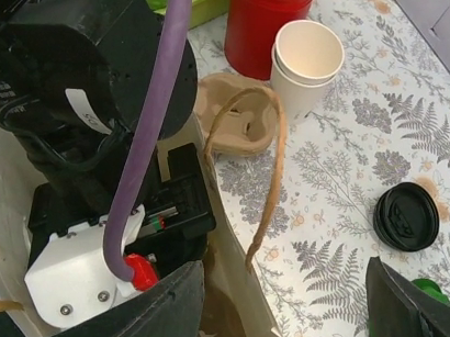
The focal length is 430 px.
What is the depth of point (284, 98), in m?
0.56
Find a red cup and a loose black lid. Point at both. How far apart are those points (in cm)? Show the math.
Red cup: at (256, 24), depth ≈ 54.5 cm
Loose black lid: at (407, 215), depth ≈ 58.5 cm
Gap across the image ≈ 31.6 cm
Depth gap = 58.5 - 54.5 = 4.0 cm
Total distance = √(gap across the image² + depth gap²) = √(31.6² + 4.0²) = 31.9 cm
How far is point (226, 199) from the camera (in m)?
0.56
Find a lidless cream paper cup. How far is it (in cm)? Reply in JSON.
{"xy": [306, 57], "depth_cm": 55.2}
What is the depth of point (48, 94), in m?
0.20
